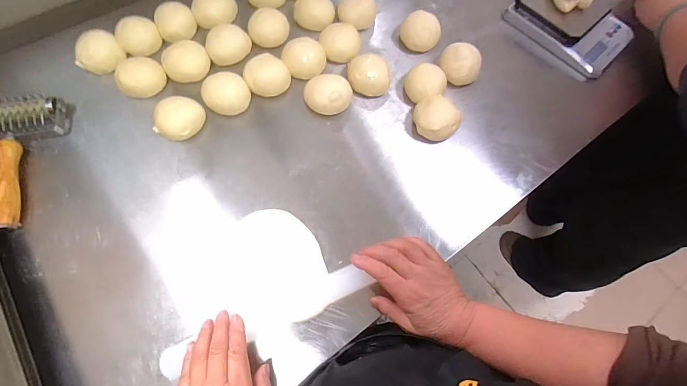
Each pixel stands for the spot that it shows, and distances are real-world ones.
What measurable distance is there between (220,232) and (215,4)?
1.236ft

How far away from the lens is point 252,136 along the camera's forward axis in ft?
1.698

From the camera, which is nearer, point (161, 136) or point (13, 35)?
point (161, 136)

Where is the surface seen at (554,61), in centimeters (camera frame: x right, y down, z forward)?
(35.5, -22.2, 59.0)

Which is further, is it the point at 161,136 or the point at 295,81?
the point at 295,81

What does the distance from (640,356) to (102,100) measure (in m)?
0.702

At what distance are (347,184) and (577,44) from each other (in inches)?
18.01

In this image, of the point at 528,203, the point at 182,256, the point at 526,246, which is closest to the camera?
the point at 182,256

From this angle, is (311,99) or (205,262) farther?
(311,99)

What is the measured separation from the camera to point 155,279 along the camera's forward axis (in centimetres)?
42.2

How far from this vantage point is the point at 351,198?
0.478 m

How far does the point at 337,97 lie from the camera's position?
501 mm

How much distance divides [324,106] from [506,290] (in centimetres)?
117.8

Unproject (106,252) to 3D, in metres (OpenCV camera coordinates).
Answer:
(-0.295, 0.074, 0.436)

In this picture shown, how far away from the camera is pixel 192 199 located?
469mm

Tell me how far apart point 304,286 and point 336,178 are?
151mm

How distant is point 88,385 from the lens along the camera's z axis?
387mm

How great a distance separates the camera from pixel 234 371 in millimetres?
337

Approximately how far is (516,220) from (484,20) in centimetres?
88.1

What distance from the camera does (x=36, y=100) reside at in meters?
0.472

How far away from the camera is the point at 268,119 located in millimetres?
530

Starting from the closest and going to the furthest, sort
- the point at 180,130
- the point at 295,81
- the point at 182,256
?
the point at 182,256, the point at 180,130, the point at 295,81

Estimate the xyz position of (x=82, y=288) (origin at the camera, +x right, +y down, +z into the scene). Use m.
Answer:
(-0.310, 0.114, 0.417)
